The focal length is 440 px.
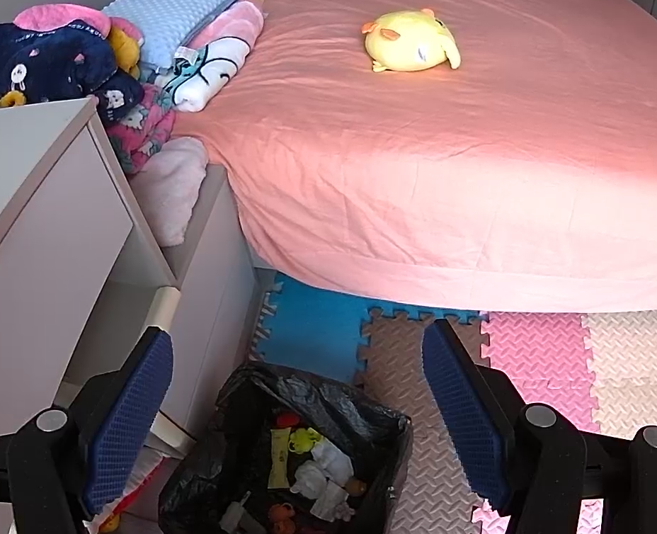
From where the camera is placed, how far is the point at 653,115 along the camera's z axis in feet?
2.546

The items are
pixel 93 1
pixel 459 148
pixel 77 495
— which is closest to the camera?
pixel 77 495

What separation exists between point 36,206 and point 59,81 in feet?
1.108

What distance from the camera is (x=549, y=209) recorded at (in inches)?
29.41

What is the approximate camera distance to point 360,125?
76.3cm

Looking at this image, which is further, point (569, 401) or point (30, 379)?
point (569, 401)

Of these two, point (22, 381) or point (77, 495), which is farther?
point (22, 381)

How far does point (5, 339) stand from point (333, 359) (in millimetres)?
777

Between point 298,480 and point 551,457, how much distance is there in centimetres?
80.4

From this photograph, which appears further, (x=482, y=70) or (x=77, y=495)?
(x=482, y=70)

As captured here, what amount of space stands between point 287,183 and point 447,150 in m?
0.298

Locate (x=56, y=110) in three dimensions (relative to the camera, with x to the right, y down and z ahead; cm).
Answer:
(-27.6, -15.3, 35.8)

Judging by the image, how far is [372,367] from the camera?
975mm

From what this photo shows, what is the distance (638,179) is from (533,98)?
0.286 m

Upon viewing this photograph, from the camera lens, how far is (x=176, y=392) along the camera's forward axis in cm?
63.4

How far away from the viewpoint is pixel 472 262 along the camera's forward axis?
871mm

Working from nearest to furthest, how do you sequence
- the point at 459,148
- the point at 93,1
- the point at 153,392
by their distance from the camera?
the point at 153,392, the point at 459,148, the point at 93,1

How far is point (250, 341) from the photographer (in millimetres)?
1023

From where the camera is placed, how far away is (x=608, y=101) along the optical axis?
80.6cm

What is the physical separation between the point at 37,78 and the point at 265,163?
43.2 cm

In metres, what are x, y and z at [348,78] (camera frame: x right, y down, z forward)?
(0.047, -0.399, 0.865)

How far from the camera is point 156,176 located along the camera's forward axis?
0.678 m

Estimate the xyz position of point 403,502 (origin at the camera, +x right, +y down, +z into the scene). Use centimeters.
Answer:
(15.5, 47.5, 77.6)
